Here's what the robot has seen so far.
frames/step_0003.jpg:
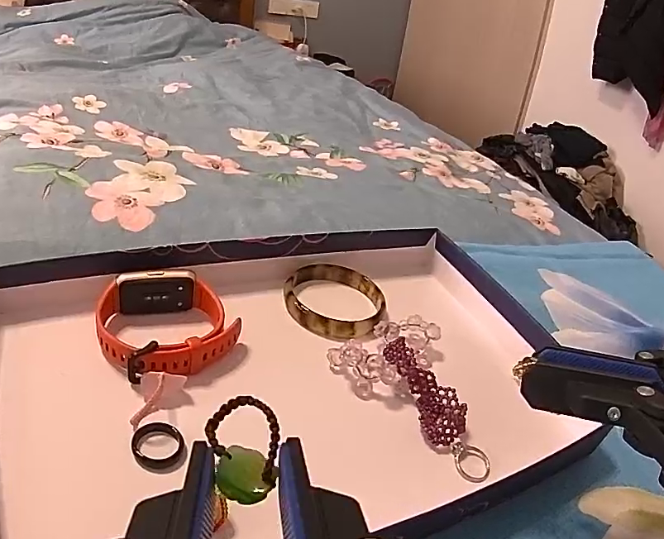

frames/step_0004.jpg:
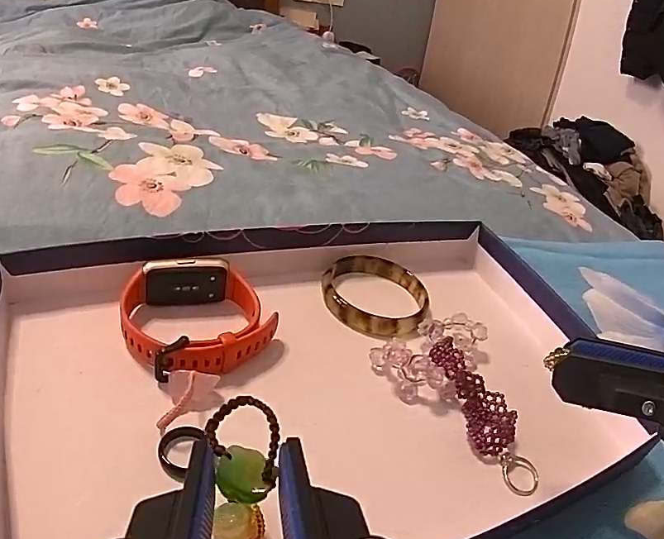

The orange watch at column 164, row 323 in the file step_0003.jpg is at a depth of 0.262 m.
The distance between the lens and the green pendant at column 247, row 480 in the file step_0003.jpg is 0.120 m.
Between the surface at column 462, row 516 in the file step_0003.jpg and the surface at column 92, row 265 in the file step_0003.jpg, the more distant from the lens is the surface at column 92, row 265 in the file step_0003.jpg.
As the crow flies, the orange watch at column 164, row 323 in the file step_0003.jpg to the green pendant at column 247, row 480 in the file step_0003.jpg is 0.160 m.
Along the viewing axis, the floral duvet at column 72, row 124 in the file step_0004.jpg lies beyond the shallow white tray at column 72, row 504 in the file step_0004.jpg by 0.382 m.
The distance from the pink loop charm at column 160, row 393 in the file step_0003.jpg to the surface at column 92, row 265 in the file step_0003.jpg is 0.088 m.
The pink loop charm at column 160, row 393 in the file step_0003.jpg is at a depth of 0.214 m.
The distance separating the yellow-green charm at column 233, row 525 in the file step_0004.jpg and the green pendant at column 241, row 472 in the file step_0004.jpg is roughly 0.045 m.
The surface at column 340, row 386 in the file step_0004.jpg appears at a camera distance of 0.230 m.
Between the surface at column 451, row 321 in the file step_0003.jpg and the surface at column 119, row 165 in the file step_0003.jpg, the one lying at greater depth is the surface at column 119, row 165 in the file step_0003.jpg.
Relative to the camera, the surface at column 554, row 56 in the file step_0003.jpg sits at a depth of 1.768 m.
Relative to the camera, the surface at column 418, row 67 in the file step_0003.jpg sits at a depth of 2.507 m.
